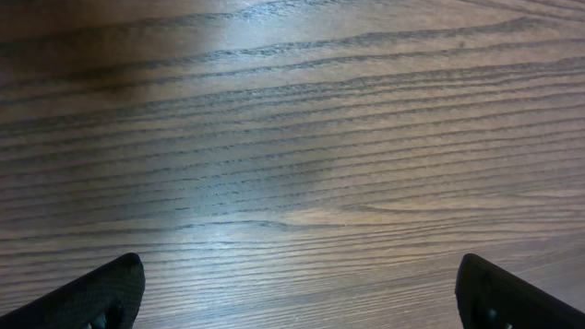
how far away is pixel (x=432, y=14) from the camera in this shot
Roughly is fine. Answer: 15 cm.
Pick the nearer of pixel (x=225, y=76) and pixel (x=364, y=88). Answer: Pixel (x=225, y=76).
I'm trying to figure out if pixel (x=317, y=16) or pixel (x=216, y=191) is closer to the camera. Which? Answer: Pixel (x=317, y=16).
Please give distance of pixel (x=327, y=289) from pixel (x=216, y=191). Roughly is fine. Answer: 12 cm.
